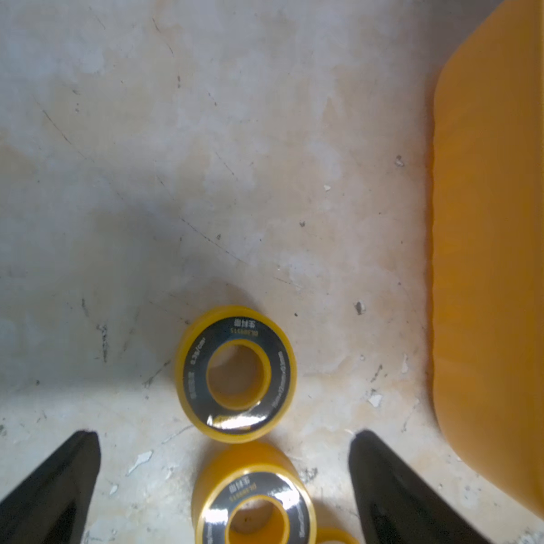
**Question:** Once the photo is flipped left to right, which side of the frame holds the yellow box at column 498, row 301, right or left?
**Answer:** left

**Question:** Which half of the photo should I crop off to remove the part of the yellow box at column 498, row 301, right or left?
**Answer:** right

